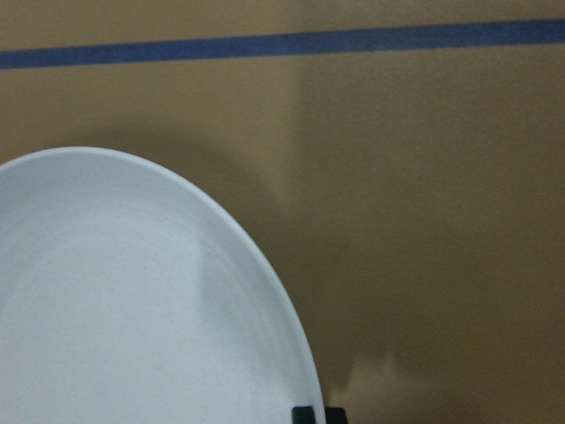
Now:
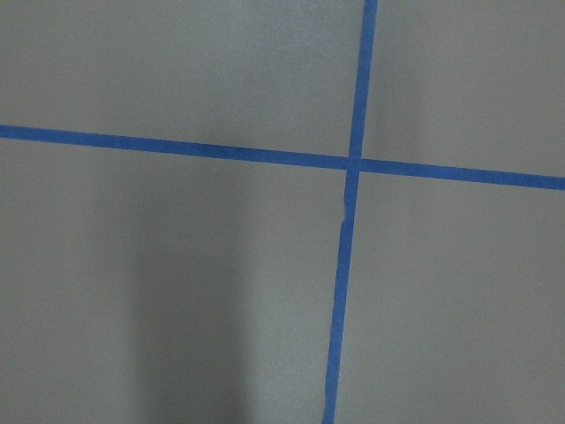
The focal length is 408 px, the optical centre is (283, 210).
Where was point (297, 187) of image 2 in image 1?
out of view
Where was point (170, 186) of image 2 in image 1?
[377, 108]
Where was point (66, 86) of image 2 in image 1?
out of view
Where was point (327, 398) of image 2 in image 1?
out of view
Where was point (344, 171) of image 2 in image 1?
out of view
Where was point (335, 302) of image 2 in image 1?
out of view
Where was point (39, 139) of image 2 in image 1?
[161, 56]
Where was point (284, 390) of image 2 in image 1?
out of view
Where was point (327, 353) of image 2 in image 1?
out of view
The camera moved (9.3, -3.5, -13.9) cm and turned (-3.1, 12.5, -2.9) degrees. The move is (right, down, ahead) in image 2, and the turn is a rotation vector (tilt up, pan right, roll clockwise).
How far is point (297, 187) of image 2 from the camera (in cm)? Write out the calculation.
Match in image 1: out of view, so can't triangulate
Depth by eye ≈ 32.4 cm
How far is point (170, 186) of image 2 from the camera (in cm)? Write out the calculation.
Match in image 1: (377, 108)
Lens distortion: small
Without the rotation = (377, 108) rotated by (3.1, -12.5, 2.9) degrees = (293, 90)
Disparity in x = 293 - 170 = 123 px
Pixels from centre = 293 - 283 = 10 px
Depth = (focal length × move right - pixels from centre × move ahead) / disparity = (408 × 9.3 - 10 × (-13.9)) / 123 = (3794.4 - (-139)) / 123 = 3933.4 / 123 = 32.0 cm
